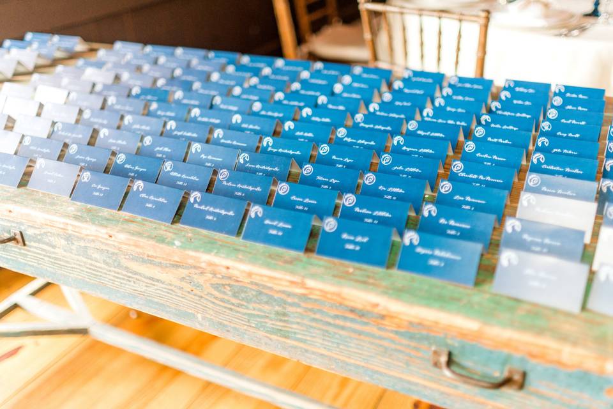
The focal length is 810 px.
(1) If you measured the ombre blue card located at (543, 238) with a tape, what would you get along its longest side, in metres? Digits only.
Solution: 0.08
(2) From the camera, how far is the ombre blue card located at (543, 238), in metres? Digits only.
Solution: 0.83
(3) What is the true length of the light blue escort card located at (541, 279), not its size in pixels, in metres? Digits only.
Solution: 0.09
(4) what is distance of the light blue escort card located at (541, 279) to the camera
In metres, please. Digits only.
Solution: 0.79
